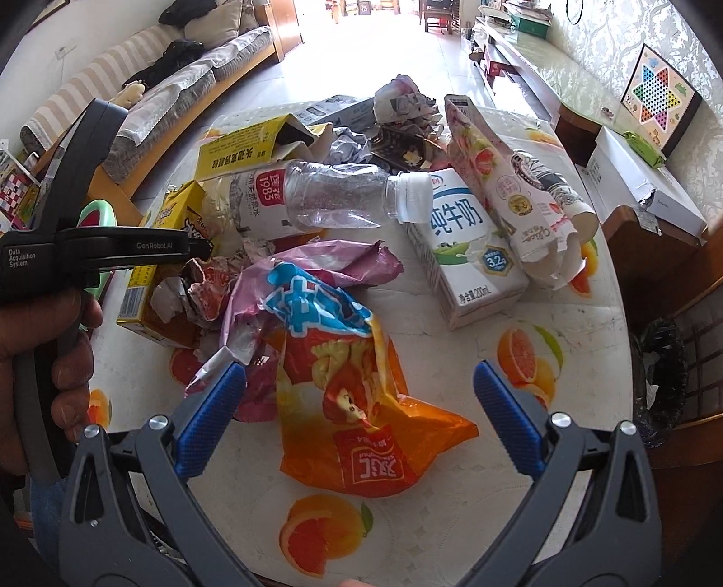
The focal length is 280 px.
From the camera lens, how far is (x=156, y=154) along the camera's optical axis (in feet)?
3.024

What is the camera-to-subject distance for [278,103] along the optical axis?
1258mm

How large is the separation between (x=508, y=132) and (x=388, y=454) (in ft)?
1.193

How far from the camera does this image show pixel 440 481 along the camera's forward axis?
133 mm

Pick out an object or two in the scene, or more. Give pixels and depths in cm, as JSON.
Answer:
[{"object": "orange snack bag", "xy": [362, 407], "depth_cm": 11.9}]

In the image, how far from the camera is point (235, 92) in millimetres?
1477

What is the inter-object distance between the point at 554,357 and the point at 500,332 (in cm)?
4.9

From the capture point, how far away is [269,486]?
13.8 centimetres

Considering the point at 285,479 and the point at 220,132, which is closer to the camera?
the point at 285,479

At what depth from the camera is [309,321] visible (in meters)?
0.115

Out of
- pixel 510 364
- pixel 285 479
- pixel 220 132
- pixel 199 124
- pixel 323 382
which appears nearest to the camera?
pixel 323 382

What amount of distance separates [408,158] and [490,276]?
152 millimetres

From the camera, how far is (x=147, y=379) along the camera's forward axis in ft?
0.579

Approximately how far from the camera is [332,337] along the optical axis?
0.115 meters

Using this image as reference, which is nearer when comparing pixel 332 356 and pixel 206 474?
pixel 332 356

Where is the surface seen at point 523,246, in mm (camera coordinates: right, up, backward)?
(92, 21, -136)

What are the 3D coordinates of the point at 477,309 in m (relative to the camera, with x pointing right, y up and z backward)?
(0.070, -0.016, -0.154)

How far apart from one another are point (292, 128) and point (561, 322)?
9.52 inches
